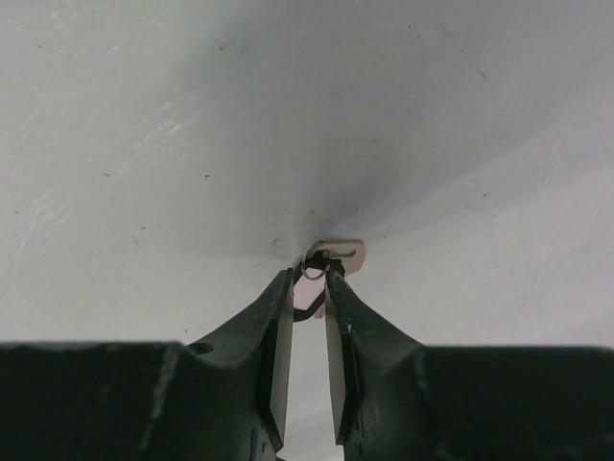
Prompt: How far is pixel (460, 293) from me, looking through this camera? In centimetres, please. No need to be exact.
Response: 20 cm.

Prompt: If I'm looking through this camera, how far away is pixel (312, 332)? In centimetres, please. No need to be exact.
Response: 20 cm.

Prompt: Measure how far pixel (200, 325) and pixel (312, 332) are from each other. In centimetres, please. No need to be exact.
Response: 6 cm.

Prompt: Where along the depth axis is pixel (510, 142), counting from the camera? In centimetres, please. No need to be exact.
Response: 14 cm.

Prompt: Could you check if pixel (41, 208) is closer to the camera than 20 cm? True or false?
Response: True.

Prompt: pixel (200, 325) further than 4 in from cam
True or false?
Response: True.

